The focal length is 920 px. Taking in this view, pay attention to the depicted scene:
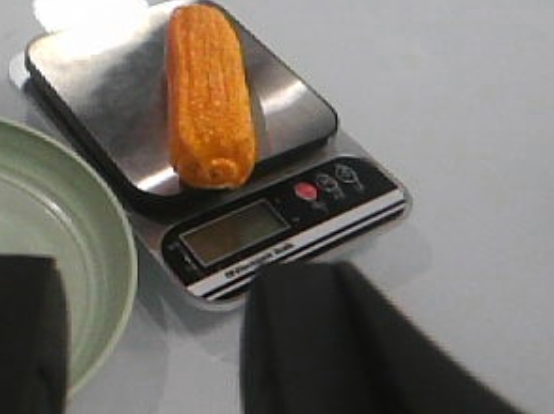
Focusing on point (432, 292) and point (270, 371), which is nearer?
point (270, 371)

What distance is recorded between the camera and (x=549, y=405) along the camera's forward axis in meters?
0.460

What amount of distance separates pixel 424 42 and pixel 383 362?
58.5 centimetres

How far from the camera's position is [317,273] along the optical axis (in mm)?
112

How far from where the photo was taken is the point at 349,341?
10.1cm

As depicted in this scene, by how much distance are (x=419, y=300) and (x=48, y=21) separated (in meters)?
0.292

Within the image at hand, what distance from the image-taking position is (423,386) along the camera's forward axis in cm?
8.9

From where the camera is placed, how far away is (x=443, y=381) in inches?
3.54

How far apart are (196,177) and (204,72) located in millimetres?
59

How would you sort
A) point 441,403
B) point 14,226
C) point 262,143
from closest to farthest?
point 441,403
point 14,226
point 262,143

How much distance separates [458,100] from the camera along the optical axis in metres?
0.615

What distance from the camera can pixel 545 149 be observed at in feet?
1.957

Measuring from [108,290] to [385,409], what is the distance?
346 mm

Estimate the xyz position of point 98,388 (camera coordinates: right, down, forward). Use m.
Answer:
(-0.078, 0.079, 0.409)

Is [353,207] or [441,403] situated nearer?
[441,403]

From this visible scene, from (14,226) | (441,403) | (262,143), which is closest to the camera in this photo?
(441,403)

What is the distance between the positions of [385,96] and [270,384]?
517 millimetres

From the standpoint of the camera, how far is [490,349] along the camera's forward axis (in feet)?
1.562

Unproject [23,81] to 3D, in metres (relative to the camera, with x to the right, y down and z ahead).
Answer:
(-0.139, -0.068, 0.493)

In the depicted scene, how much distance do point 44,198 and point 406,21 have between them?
32.3cm

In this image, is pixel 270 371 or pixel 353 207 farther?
pixel 353 207

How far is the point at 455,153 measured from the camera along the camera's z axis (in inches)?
22.66

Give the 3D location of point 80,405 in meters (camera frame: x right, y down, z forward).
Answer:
(-0.084, 0.085, 0.401)
